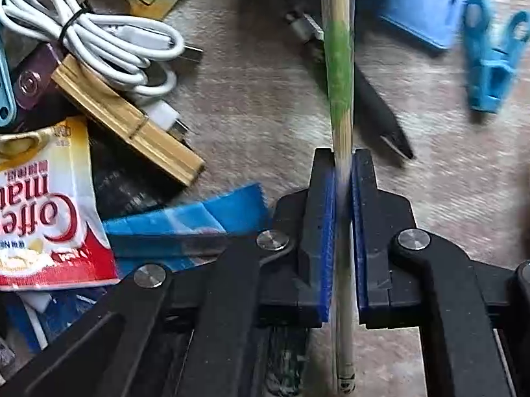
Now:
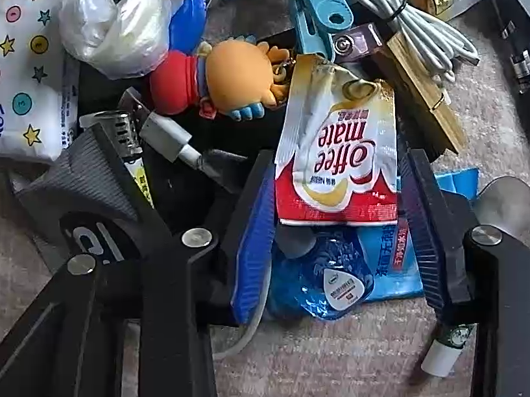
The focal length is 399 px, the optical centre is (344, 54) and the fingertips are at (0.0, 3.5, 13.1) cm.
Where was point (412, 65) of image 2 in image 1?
[89, 92]
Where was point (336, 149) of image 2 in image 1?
[16, 210]
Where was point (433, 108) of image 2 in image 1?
[130, 137]
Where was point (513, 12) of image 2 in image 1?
out of view
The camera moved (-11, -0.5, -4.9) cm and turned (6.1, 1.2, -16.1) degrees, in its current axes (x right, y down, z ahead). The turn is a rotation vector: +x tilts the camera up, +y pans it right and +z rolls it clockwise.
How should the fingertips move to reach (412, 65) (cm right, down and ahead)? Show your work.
Match in image 1: (89, 92)
Lens distortion: too large to triangulate
Depth by eye ≈ 15.6 cm
Right of the camera = (x - centre x) × depth / focal length = (412 - 344) × 15.6 / 399 = 2.7 cm
Down from the camera = (y - centre y) × depth / focal length = (65 - 54) × 15.6 / 399 = 0.4 cm
From the fingertips = (right, down, depth) - fingertips = (2.7, 0.4, 15.6) - (0.0, 3.5, 13.1) = (2.7, -3.1, 2.5) cm
Between the fingers? no
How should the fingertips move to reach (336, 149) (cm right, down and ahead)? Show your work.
Match in image 1: (16, 210)
Lens distortion: too large to triangulate
Depth by eye ≈ 12.3 cm
Right of the camera = (x - centre x) × depth / focal length = (336 - 344) × 12.3 / 399 = -0.2 cm
Down from the camera = (y - centre y) × depth / focal length = (149 - 54) × 12.3 / 399 = 2.9 cm
From the fingertips = (right, down, depth) - fingertips = (-0.2, 2.9, 12.3) - (0.0, 3.5, 13.1) = (-0.2, -0.6, -0.8) cm
Between the fingers? yes
